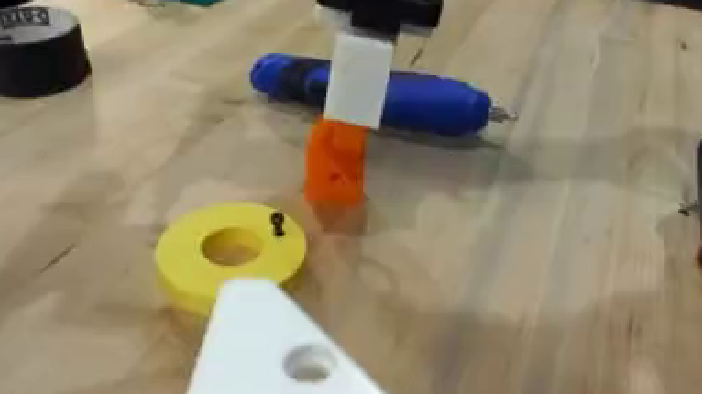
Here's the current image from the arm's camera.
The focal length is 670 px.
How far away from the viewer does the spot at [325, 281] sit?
41.3 cm or so.
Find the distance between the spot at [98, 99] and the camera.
Around 58.4 cm.
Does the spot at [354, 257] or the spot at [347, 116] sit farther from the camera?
Looks like the spot at [354, 257].
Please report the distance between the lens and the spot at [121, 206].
I'd say 46.5 cm.
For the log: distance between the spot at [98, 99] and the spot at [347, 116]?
I'd say 30.8 cm.
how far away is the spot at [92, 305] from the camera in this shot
It's 38.9 cm away.
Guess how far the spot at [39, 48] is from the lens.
Approximately 56.7 cm.
